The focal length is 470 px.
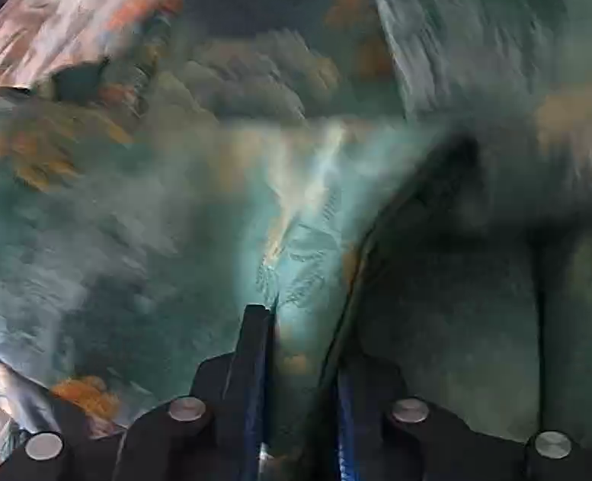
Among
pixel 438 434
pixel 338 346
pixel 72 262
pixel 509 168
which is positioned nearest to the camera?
pixel 438 434

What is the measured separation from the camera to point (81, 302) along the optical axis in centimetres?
15.3

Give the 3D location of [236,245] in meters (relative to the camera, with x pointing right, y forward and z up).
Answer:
(-0.018, 0.141, -0.001)

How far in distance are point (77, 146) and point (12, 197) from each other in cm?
3.8

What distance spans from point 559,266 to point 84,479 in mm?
125

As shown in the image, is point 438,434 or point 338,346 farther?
point 338,346

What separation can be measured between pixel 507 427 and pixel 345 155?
0.274 feet

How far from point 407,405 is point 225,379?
0.035m

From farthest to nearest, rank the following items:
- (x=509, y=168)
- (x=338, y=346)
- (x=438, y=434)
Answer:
(x=509, y=168) > (x=338, y=346) > (x=438, y=434)

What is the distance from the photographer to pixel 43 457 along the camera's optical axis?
0.207ft

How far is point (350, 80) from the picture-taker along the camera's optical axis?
19.0cm

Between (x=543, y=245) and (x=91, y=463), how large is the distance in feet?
0.409

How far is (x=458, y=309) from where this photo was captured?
12.7cm

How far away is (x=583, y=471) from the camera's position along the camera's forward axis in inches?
2.28

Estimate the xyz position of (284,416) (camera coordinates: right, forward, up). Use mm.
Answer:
(-2, 95, -38)

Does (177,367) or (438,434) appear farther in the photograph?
(177,367)

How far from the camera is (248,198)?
14.3cm

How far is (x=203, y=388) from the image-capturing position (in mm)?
89

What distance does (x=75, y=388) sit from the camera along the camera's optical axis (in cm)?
14.5

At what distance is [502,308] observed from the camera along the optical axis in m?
0.121

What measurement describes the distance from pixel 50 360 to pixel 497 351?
0.483 feet

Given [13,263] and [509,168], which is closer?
[509,168]

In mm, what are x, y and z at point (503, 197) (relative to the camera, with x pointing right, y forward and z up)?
(60, 126, 12)
